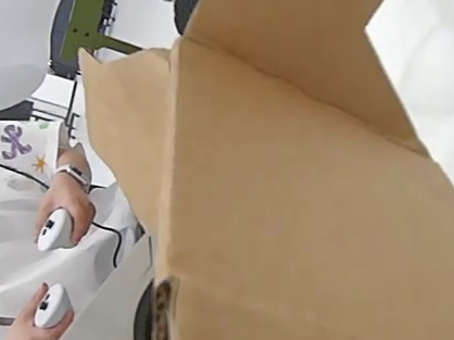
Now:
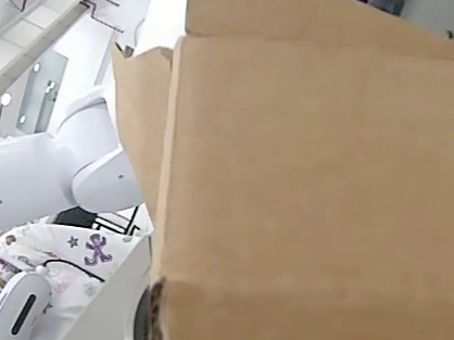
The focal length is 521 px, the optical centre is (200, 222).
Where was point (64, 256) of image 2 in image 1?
out of view
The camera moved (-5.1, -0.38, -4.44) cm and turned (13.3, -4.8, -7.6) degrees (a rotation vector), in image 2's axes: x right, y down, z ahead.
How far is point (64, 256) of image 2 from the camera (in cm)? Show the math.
Same point in image 1: out of view, so can't triangulate
Depth ≈ 95.9 cm
